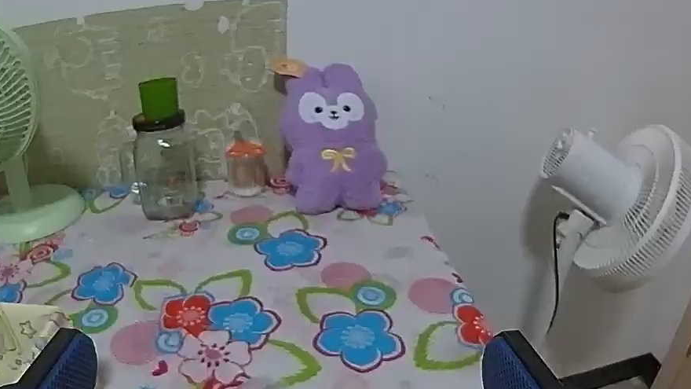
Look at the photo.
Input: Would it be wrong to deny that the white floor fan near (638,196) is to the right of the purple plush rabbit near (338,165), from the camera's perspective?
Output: yes
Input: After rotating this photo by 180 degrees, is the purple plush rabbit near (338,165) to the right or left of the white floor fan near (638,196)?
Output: right
